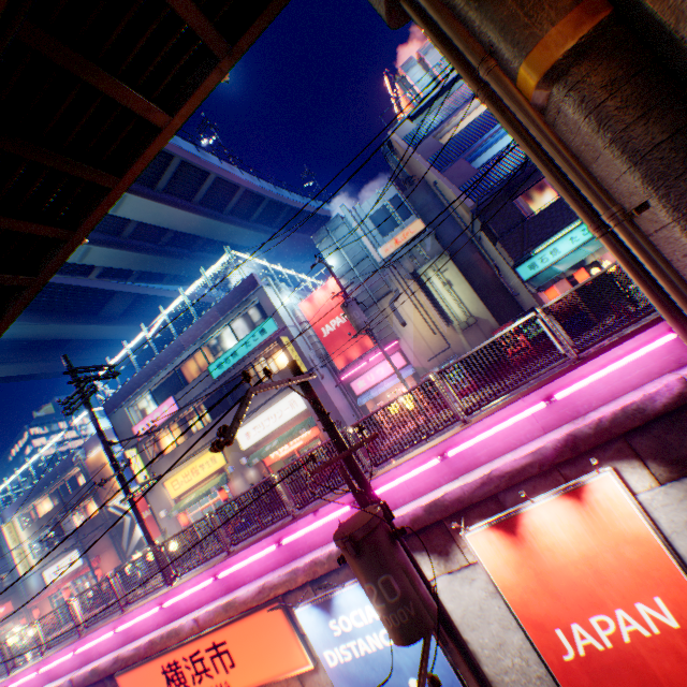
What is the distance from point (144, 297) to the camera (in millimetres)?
39938

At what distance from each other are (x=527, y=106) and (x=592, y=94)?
729 millimetres

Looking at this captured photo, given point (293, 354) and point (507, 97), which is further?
point (293, 354)

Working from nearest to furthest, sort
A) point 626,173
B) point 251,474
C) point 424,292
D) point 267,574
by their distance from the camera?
point 626,173, point 267,574, point 424,292, point 251,474

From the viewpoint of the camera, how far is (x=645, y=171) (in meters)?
3.95

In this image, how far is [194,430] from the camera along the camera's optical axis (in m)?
23.8

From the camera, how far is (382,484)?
25.4ft

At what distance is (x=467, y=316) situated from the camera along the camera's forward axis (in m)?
18.6

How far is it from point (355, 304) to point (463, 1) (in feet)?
41.8

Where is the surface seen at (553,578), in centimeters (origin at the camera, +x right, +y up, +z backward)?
(352, -393, -576)

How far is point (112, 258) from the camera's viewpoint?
1097 inches

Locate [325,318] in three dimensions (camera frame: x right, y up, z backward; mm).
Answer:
(-1097, 1563, -21281)

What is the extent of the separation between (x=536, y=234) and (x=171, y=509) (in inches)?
1084

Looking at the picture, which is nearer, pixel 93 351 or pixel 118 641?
pixel 118 641

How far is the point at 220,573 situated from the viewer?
359 inches

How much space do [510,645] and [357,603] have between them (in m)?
3.00

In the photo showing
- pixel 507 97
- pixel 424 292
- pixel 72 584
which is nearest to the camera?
pixel 507 97

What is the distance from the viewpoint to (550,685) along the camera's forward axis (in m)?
6.41

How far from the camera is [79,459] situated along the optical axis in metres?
30.3

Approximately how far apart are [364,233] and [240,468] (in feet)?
54.6

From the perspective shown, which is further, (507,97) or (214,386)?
(214,386)

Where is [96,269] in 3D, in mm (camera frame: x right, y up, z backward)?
(-21553, 6405, -29922)

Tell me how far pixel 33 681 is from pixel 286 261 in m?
42.7
